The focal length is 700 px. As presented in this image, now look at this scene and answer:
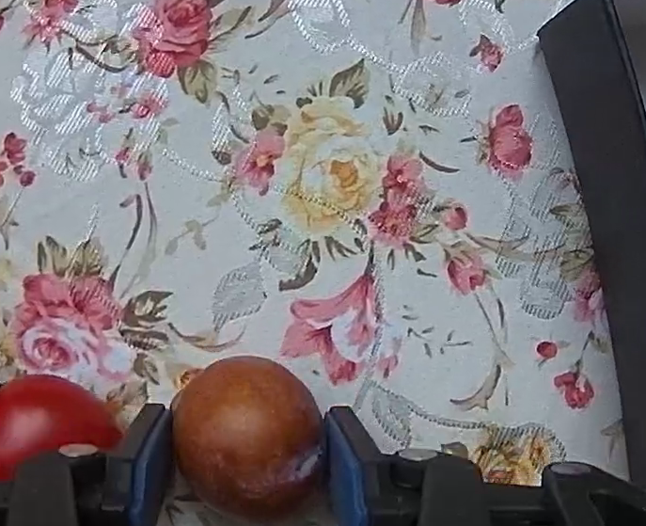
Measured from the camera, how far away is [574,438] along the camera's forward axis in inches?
6.70

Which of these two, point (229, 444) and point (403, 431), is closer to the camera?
point (229, 444)

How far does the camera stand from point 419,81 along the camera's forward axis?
0.167 meters

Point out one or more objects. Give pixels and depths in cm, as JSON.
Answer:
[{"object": "reddish plum", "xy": [249, 437], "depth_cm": 12.3}, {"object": "white box", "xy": [611, 87], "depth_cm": 13.6}]

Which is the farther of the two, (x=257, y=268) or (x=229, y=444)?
(x=257, y=268)

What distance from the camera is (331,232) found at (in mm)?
165

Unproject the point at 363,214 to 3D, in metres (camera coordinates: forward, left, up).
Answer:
(0.166, -0.010, 0.012)

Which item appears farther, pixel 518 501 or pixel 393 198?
pixel 393 198

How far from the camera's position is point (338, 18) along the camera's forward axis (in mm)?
166

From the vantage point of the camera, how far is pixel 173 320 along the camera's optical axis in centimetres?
16.2

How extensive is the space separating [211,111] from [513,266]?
83 millimetres

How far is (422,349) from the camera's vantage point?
16.7 cm

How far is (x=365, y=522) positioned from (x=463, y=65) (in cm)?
11.6

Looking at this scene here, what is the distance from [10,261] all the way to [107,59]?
0.055 m

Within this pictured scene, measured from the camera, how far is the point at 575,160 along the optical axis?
167 mm

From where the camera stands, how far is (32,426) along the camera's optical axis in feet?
0.440

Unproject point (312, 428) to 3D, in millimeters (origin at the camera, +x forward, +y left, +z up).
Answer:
(130, 2, -31)

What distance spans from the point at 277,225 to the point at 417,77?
0.050 meters
